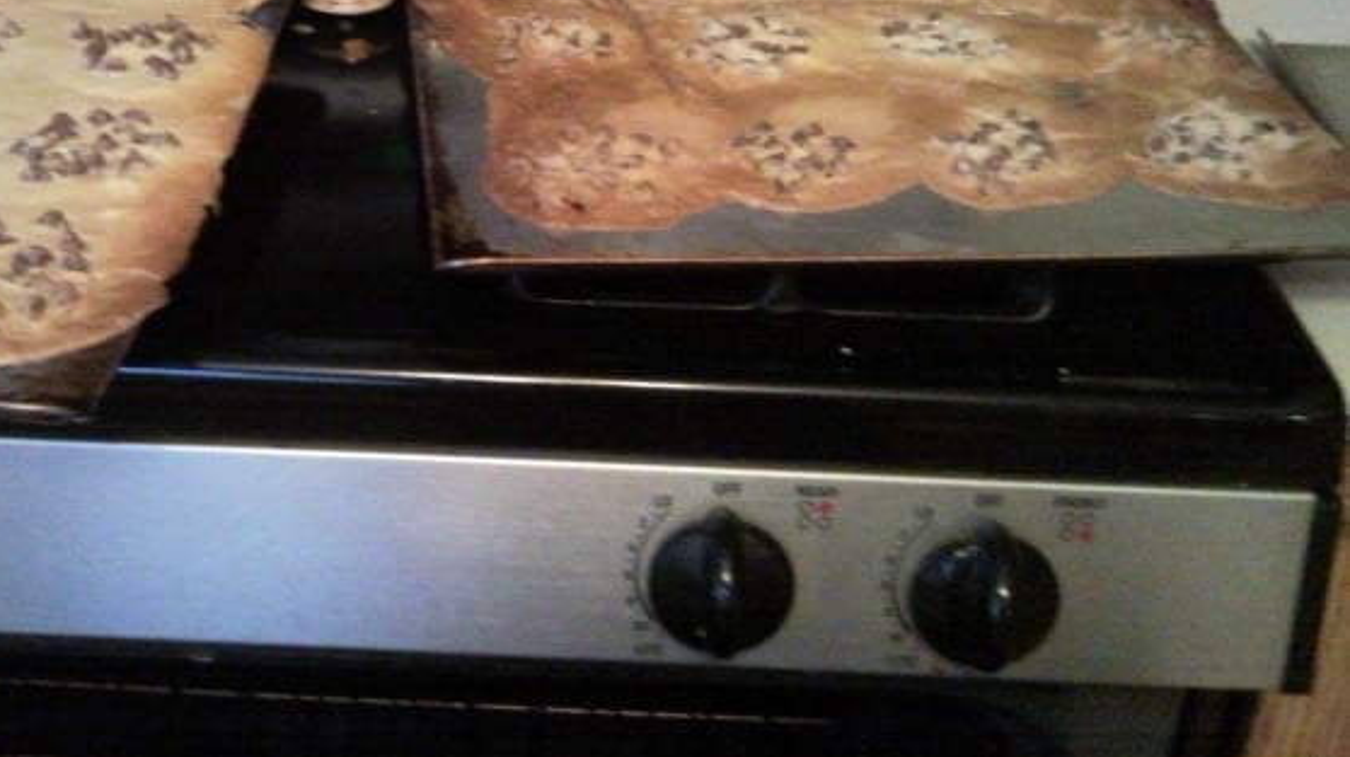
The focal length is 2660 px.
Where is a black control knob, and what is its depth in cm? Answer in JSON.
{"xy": [985, 598], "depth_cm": 104.4}
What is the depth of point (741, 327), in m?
1.070
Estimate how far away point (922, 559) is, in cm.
105.8
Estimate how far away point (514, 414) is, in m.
1.049
